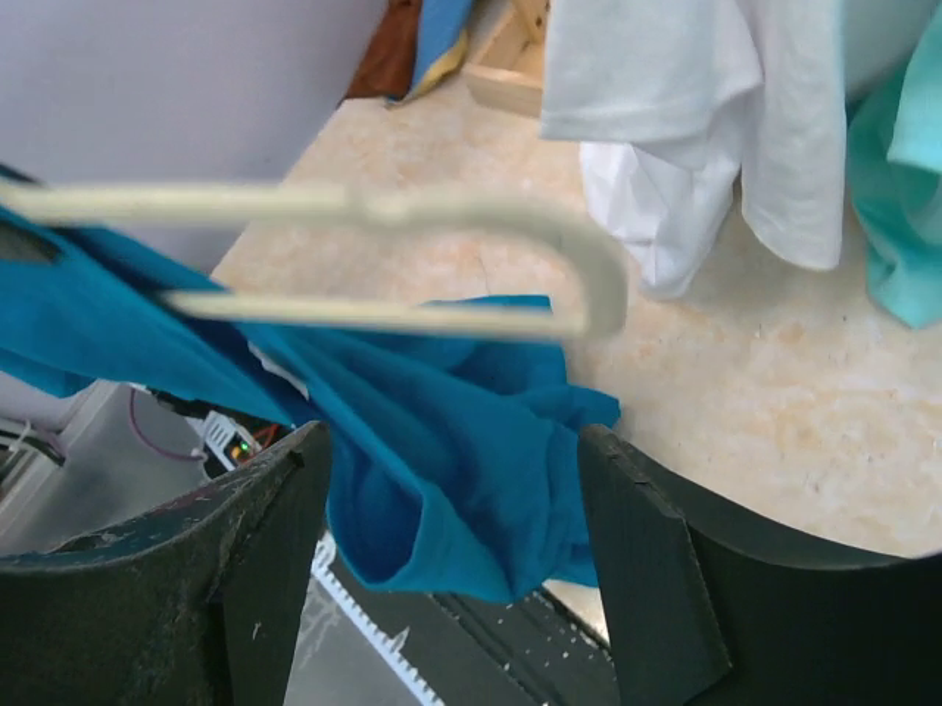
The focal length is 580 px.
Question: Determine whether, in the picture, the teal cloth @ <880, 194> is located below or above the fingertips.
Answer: In the picture, the teal cloth @ <880, 194> is above the fingertips.

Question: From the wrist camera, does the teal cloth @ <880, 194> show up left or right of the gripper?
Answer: I'd say right.

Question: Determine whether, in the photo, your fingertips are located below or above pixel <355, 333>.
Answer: The fingertips appear below pixel <355, 333> in the photo.

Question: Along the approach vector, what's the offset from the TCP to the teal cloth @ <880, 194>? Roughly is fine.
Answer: Still 29 cm.

